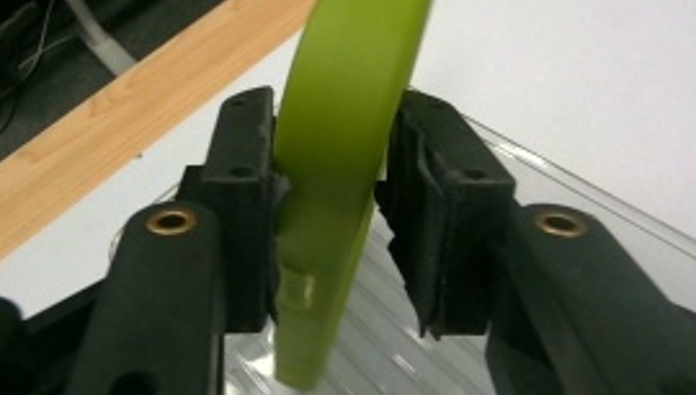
The estimated distance from the surface at (x=155, y=45) to the green lid at pixel (x=367, y=70) is 1519 millimeters.
The estimated distance from the surface at (x=630, y=174) to the surface at (x=204, y=267) is 202 millimeters.
Checking the green lid at pixel (x=367, y=70) against the surface at (x=60, y=45), the one with less depth is the green lid at pixel (x=367, y=70).
Measured in 3D, the distance from the surface at (x=9, y=349) to the surface at (x=60, y=45) is 1832 millimeters.
distance from the surface at (x=246, y=375) to the surface at (x=661, y=94) is roughly 204 millimeters
The depth of the surface at (x=155, y=45) exceeds that of the surface at (x=246, y=375) by 1256 millimeters.
